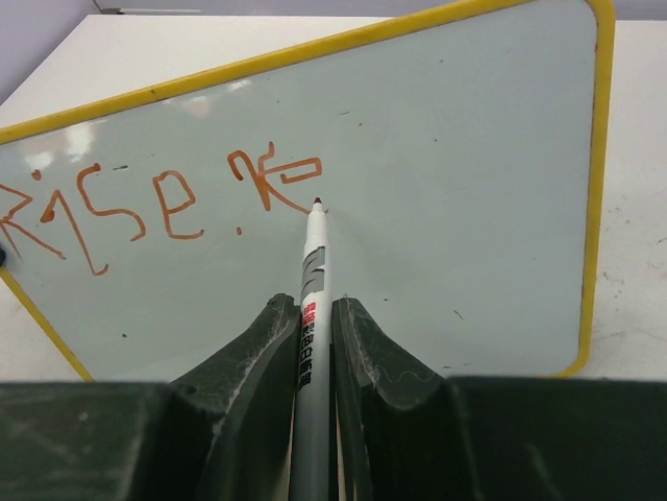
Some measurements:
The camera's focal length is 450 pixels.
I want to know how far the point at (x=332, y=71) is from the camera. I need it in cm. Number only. 17.7
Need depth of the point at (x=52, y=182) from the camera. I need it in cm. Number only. 20.7
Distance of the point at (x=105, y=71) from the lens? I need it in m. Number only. 0.626
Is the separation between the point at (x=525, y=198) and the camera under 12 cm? no
